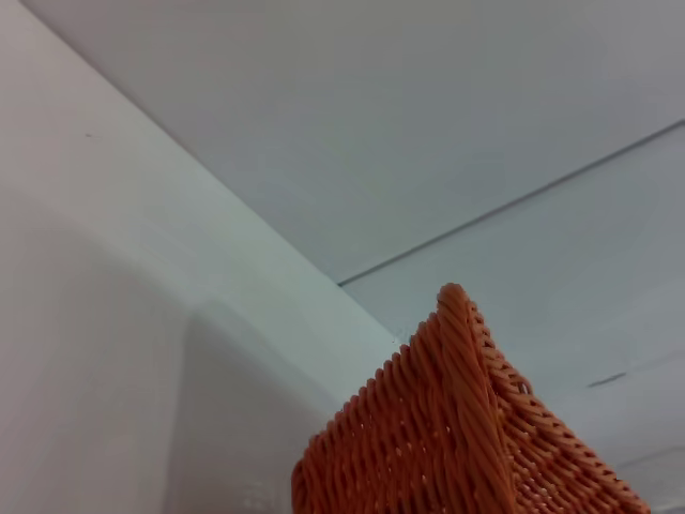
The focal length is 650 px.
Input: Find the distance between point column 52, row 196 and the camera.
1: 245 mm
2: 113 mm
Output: 1: 245 mm
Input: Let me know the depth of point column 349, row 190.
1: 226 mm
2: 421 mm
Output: 2: 421 mm
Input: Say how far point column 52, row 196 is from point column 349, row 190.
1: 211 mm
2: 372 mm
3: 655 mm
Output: 1: 211 mm
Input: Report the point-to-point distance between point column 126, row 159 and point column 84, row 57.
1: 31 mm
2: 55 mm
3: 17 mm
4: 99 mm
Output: 2: 55 mm
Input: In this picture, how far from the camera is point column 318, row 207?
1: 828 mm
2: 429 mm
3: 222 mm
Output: 2: 429 mm
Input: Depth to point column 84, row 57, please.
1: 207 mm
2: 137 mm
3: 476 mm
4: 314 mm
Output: 4: 314 mm
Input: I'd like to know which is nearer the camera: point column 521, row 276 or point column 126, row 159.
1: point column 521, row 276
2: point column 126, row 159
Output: 2: point column 126, row 159
